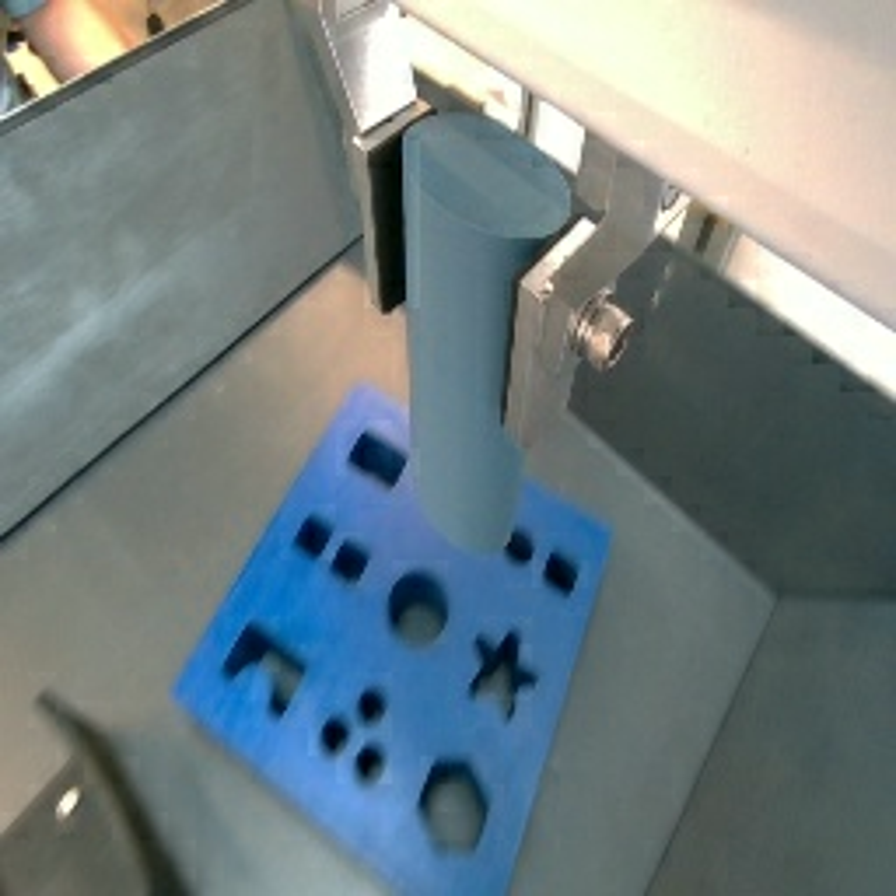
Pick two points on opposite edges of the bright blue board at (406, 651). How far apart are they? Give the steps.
Actual span ≈ 22.9 cm
Endpoints: (249, 557), (552, 739)
Span in the image = √((552 - 249)² + (739 - 557)²) = 353 px
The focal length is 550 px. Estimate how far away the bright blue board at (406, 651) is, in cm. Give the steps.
Distance from the camera = focal length · actual span / span in the image = 550 · 22.9 / 353 = 35.7 cm
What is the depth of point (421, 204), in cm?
11.7
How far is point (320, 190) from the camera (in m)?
0.590
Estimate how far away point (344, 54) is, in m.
0.119
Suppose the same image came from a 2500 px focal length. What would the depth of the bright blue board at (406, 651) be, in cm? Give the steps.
Distance from the camera = focal length · actual span / span in the image = 2500 · 22.9 / 353 = 162.2 cm
